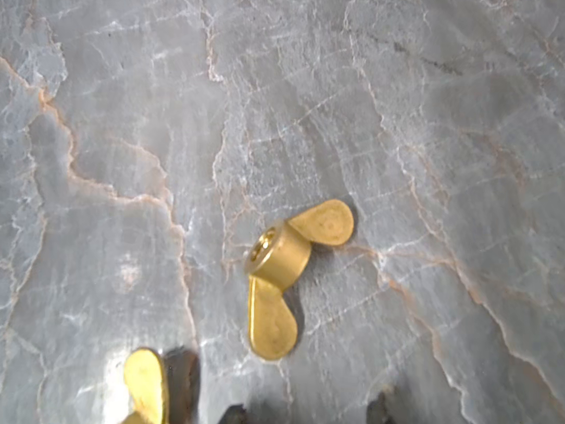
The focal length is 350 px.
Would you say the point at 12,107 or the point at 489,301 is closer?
the point at 489,301

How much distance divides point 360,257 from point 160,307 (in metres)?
0.063

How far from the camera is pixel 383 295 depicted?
10.4 cm

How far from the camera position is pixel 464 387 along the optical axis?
9.4cm

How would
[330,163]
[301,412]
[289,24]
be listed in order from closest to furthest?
[301,412] < [330,163] < [289,24]

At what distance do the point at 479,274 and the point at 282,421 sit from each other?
71 mm

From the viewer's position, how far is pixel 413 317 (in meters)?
0.101

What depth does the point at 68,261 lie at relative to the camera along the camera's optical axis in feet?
0.380

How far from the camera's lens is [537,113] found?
0.400 feet

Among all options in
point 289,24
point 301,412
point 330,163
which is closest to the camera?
point 301,412

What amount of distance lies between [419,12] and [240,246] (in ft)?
0.363

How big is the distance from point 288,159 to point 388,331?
61 mm

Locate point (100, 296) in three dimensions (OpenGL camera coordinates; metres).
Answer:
(-0.056, -0.025, -0.111)

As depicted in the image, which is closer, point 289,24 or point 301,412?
point 301,412

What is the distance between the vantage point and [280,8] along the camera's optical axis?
0.146m

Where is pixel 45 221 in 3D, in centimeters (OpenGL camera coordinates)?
(-7.9, -0.3, -12.1)

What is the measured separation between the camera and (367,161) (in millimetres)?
120

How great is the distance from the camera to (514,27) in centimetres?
13.5

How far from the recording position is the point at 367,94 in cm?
12.9

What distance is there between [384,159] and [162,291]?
8.3cm

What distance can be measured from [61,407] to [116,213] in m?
0.056

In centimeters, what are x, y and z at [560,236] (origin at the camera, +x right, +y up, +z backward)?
(8.7, -0.7, -10.7)
